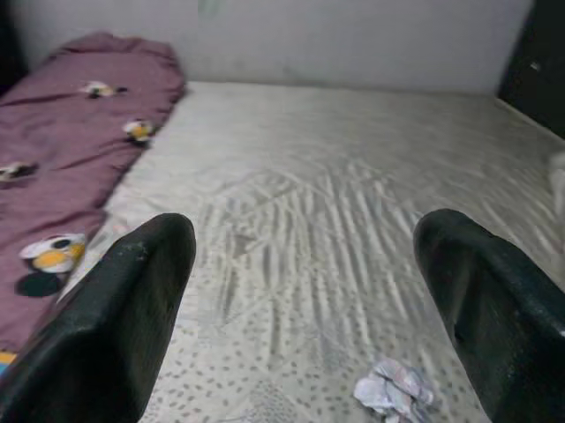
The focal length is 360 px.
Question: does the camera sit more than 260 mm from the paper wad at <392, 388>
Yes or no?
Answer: Yes

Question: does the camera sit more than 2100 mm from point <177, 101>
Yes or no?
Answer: No

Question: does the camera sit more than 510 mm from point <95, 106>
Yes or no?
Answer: Yes

